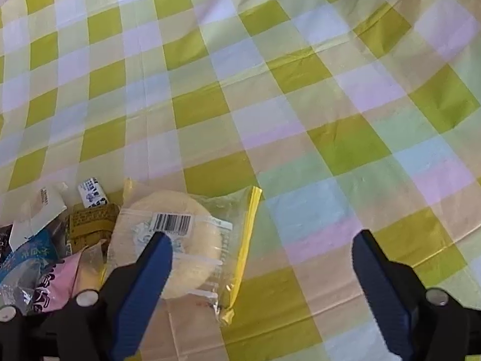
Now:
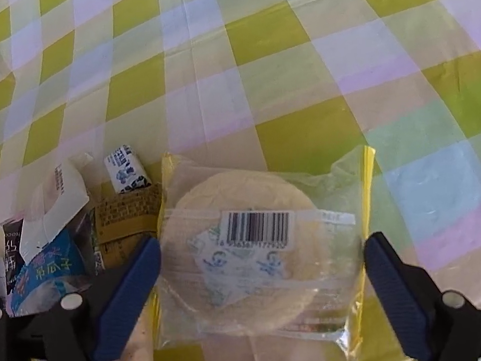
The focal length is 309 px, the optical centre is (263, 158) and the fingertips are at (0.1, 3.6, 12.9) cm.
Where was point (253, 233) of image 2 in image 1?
[169, 226]
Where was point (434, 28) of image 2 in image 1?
[324, 99]
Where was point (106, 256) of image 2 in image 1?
[74, 247]
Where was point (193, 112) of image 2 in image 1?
[142, 159]
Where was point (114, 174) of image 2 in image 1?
[84, 196]
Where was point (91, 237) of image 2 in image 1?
[64, 235]
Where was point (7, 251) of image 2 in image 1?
out of view
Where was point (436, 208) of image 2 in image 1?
[302, 222]
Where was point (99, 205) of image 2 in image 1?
[72, 213]
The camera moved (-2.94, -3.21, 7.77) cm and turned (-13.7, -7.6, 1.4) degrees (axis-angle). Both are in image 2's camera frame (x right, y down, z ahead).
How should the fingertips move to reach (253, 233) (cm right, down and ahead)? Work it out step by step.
Match in image 1: (169, 226)
Lens distortion: small
With the camera's turn undone = (169, 226) rotated by (13.7, 7.6, -1.4) degrees = (215, 152)
Parallax in y = 152 - 233 = -81 px
Pixels from centre = 152 - 158 = -6 px
Depth = (focal length * move down - pixels from centre * move ahead) / parallax = (309 * (-3.21) - (-6) * 7.77) / (-81) = (-991.89 - (-46.62)) / (-81) = -945.27 / (-81) = 11.7 cm
Right of the camera = (x - centre x) * depth / focal length = (253 - 263) * 11.7 / 309 = -0.4 cm
Down from the camera = (y - centre y) * depth / focal length = (233 - 158) * 11.7 / 309 = 2.8 cm
From the fingertips = (right, down, depth) - fingertips = (-0.4, 2.8, 11.7) - (0.1, 3.6, 12.9) = (-0.5, -0.8, -1.2) cm
Between the fingers? maybe
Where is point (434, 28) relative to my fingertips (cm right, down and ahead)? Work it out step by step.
Match in image 1: (324, 99)
Lens distortion: too large to triangulate
Depth: about 18.3 cm
Right of the camera: about 12.3 cm
Down from the camera: about -9.4 cm
From the fingertips = (right, down, depth) - fingertips = (12.3, -9.4, 18.3) - (0.1, 3.6, 12.9) = (12.2, -13.0, 5.4) cm
Between the fingers? no
